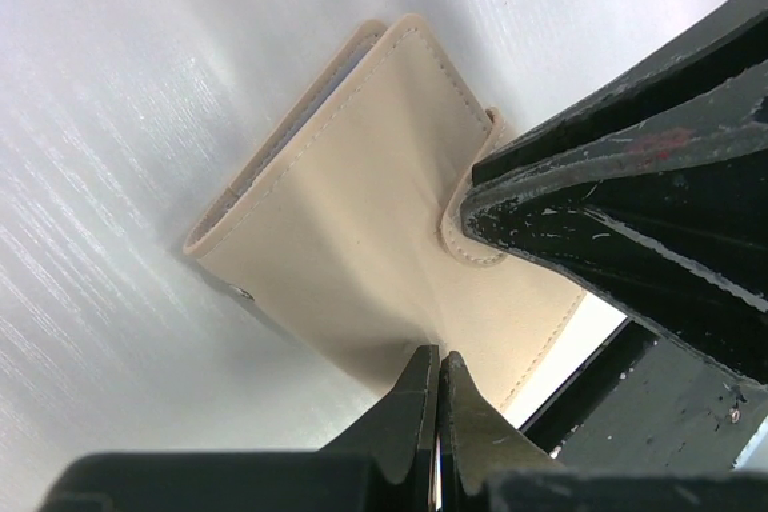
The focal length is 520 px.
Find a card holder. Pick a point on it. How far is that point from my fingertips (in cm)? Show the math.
Where the fingertips would meet: at (436, 364), depth ≈ 14.9 cm
Card holder: at (336, 226), depth ≈ 12.6 cm
Ahead = object depth - fingertip depth = 12.6 - 14.9 = -2.3 cm
Right of the fingertips ≈ -2.4 cm
Down from the fingertips ≈ -3.6 cm
Straight-line distance = sqrt(ahead^2 + right^2 + down^2) = sqrt((-2.3)^2 + (-2.4)^2 + (-3.6)^2) = 4.9 cm
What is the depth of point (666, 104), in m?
0.10
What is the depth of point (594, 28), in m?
0.18
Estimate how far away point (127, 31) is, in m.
0.11
